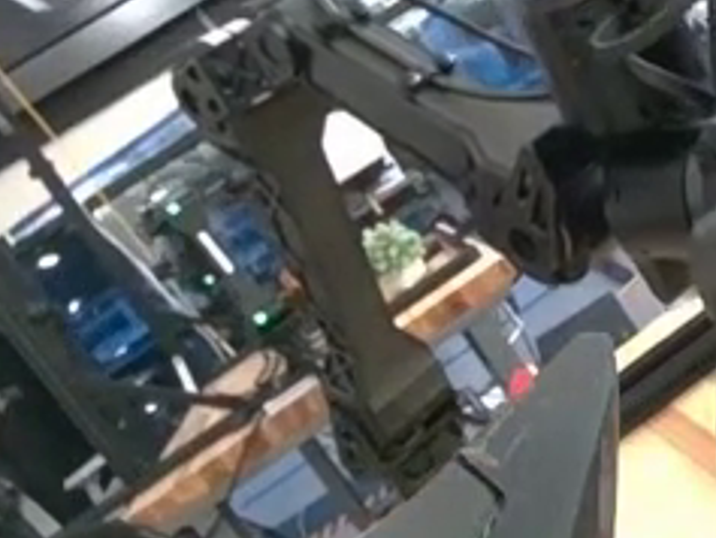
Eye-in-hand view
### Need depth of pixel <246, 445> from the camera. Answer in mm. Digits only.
1737

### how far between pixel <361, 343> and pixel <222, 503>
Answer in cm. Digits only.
112.6

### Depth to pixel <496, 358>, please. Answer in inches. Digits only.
71.4

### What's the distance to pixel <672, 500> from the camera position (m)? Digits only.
0.595

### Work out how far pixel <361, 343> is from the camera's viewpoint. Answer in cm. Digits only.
68.6

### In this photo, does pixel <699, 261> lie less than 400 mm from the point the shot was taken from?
yes

